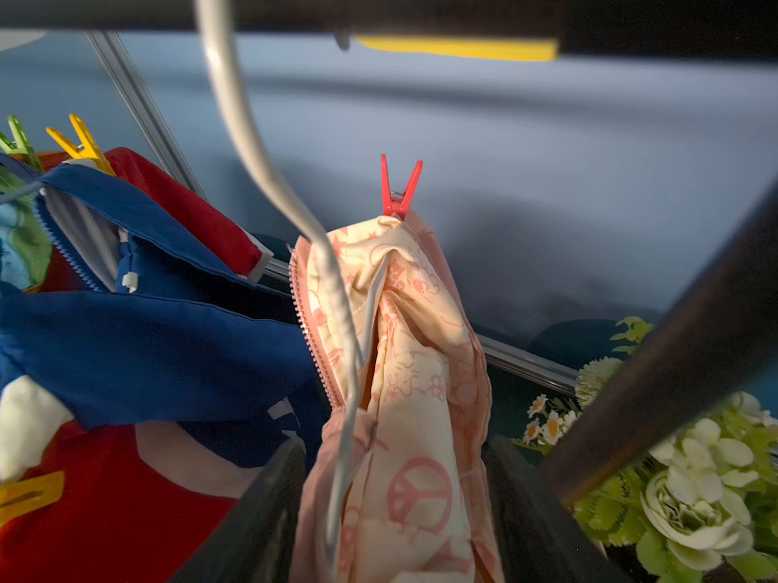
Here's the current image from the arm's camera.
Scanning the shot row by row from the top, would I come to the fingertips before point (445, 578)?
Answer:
Yes.
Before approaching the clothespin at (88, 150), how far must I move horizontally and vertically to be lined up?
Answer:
Left by 28.1 cm and up by 5.0 cm.
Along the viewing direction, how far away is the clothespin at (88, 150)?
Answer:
30.3 cm.
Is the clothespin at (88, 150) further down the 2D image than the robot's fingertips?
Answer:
No.
